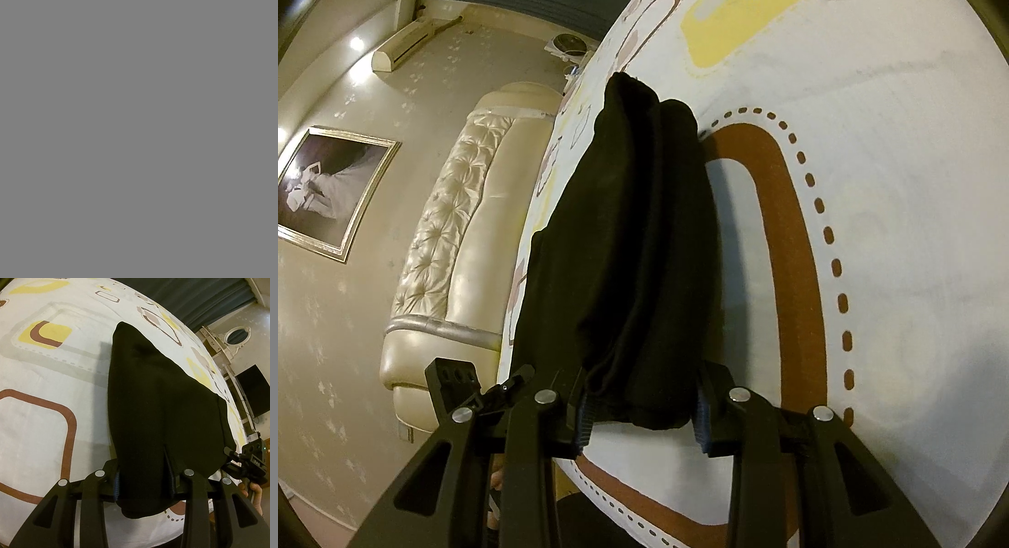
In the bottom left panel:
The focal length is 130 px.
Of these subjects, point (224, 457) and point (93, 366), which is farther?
point (224, 457)

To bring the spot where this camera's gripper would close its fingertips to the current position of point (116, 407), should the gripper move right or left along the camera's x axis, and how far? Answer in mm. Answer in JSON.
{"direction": "left", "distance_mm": 25}

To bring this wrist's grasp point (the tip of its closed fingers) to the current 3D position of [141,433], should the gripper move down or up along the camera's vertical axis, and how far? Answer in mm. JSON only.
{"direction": "up", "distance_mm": 23}

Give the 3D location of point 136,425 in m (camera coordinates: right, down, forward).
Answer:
(0.001, 0.010, 0.097)

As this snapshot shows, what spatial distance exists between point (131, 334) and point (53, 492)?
0.20 metres

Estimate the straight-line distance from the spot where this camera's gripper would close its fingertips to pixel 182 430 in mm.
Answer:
52

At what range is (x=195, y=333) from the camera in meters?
2.47

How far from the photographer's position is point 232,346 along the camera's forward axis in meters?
1.89

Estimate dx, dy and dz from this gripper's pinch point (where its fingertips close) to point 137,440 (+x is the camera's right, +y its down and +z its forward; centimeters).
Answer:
(-0.7, -1.8, -3.7)

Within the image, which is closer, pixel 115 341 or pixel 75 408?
pixel 75 408

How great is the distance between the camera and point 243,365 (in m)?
1.67

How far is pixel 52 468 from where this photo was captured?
86mm

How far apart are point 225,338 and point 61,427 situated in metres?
3.46

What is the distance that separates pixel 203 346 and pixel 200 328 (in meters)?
1.82

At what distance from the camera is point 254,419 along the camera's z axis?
1.26 meters

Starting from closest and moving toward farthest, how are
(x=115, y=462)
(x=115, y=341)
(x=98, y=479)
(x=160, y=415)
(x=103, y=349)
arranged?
(x=98, y=479) → (x=115, y=462) → (x=160, y=415) → (x=115, y=341) → (x=103, y=349)

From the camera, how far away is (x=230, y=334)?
2.02 meters

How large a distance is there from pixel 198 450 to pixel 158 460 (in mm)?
96

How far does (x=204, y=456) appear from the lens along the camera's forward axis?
0.521 ft

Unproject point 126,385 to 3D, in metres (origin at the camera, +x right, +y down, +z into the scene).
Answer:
(-0.008, -0.025, 0.112)

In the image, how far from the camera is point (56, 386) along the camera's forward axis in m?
0.12

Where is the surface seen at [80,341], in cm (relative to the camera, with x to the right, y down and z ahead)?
(-8.9, -11.3, 16.7)

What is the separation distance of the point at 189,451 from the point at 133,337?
0.17 metres

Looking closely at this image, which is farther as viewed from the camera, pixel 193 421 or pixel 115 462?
pixel 193 421

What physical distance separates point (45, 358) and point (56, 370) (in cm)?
2.6

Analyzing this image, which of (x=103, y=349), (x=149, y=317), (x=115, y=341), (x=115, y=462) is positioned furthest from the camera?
(x=149, y=317)

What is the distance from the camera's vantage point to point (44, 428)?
0.10 meters
